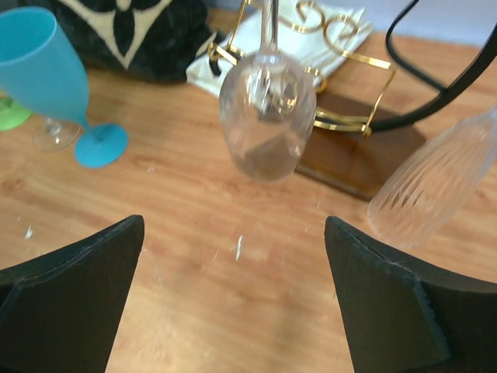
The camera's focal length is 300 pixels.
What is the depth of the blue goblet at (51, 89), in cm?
29.6
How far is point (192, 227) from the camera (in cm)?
34.3
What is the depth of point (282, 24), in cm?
47.3
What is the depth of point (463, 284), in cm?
6.8
